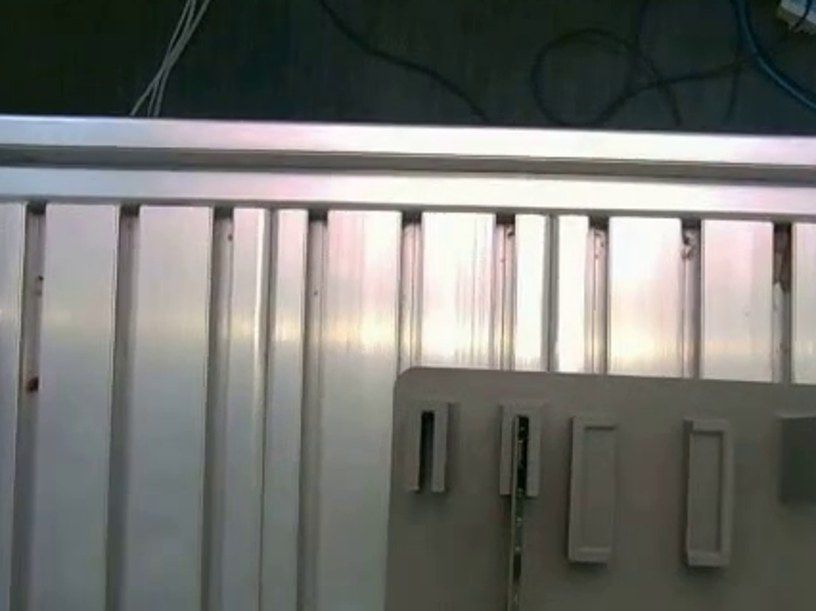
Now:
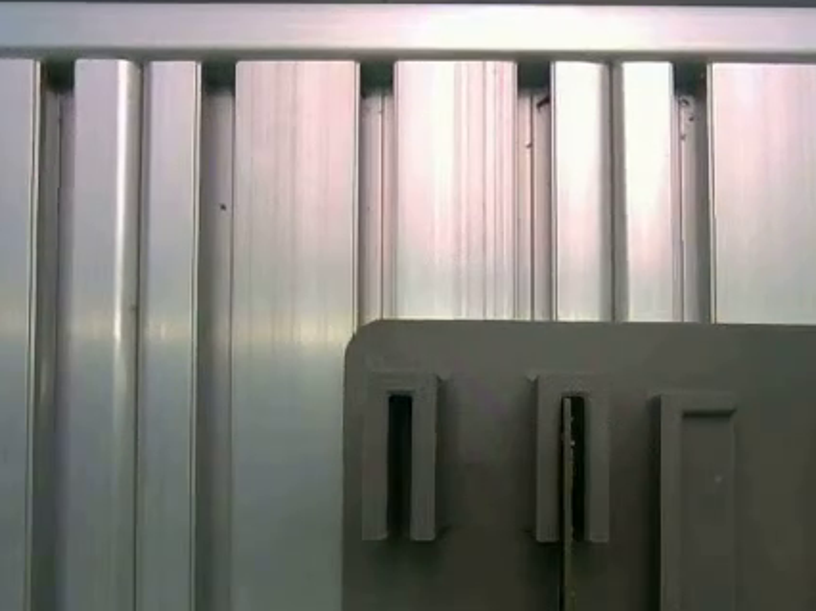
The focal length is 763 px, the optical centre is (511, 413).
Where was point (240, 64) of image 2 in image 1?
[331, 211]
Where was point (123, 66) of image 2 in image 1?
[262, 211]
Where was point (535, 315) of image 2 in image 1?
[502, 364]
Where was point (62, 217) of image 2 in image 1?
[222, 298]
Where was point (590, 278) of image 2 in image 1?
[536, 341]
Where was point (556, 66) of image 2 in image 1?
[518, 217]
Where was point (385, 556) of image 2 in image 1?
[412, 503]
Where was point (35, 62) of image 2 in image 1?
[210, 208]
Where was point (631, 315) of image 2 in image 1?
[560, 364]
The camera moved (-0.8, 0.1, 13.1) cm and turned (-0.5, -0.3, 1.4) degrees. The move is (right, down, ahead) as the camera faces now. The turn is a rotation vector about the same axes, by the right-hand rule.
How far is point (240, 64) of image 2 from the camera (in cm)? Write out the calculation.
Same point in image 1: (331, 211)
Lens distortion: small
Corrected for the turn = (331, 211) rotated by (0.5, 0.3, -1.4) degrees = (330, 209)
Disparity in y = 209 − 64 = 145 px
Pixels from centre = 209 − 413 = -204 px
Depth = (focal length × move down − pixels from centre × move ahead) / disparity = (763 × 0.1 − (-204) × 13.1) / 145 = (76.3 − (-2672.4)) / 145 = 2748.7 / 145 = 19.0 cm
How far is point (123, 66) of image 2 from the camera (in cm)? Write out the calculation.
Same point in image 1: (262, 211)
Lens distortion: small
Corrected for the turn = (262, 211) rotated by (0.5, 0.3, -1.4) degrees = (261, 210)
Disparity in y = 210 − 66 = 144 px
Pixels from centre = 210 − 413 = -203 px
Depth = (focal length × move down − pixels from centre × move ahead) / disparity = (763 × 0.1 − (-203) × 13.1) / 144 = (76.3 − (-2659.3)) / 144 = 2735.6 / 144 = 19.0 cm
